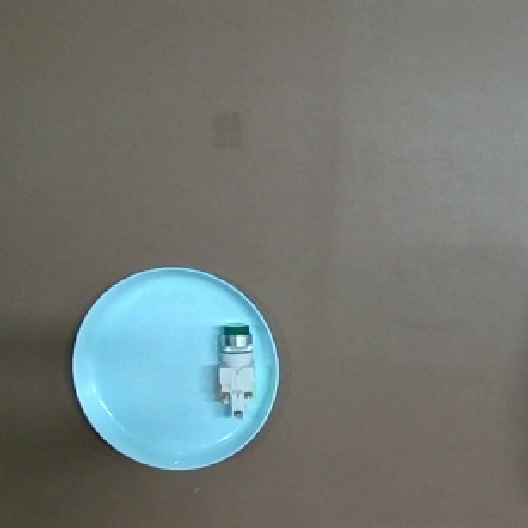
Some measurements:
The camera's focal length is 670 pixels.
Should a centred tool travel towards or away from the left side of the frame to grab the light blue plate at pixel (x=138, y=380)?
towards

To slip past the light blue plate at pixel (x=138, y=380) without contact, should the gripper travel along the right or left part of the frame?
right

